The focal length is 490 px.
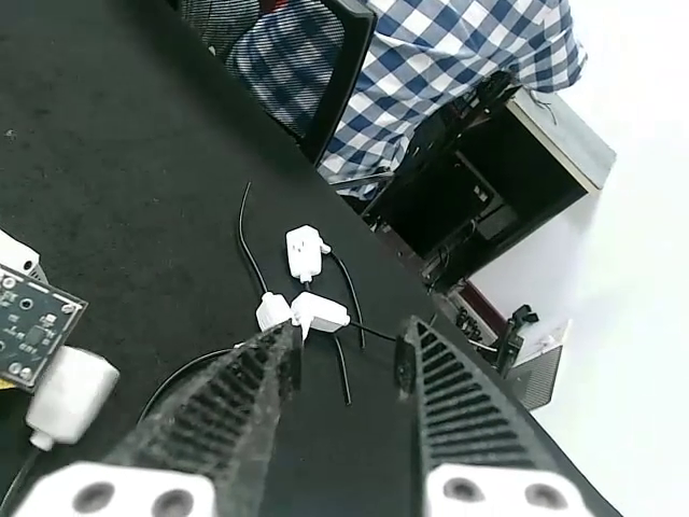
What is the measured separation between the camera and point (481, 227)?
5.378ft

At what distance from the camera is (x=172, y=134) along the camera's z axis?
0.510m

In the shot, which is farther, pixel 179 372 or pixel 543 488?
pixel 179 372

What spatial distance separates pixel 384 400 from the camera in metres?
0.456

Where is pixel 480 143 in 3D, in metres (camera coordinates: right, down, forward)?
(0.444, -0.336, 1.529)

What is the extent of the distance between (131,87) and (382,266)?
334mm

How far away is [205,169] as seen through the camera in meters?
0.506

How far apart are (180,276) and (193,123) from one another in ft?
0.675

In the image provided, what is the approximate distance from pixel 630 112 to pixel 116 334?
1.465 m

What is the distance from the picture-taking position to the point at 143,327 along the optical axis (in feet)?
1.218

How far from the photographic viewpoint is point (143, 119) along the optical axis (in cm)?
50.1

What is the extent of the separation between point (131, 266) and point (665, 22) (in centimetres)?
146.1

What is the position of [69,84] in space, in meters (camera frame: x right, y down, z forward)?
(-0.260, -0.161, 0.474)

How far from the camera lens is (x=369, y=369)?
46.7 cm

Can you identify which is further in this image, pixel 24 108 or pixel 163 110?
pixel 163 110

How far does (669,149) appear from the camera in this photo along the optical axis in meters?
1.299

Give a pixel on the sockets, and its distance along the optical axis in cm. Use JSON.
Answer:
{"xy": [304, 253], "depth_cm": 48.5}

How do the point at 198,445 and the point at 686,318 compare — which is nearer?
the point at 198,445

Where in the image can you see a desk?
(542,137)
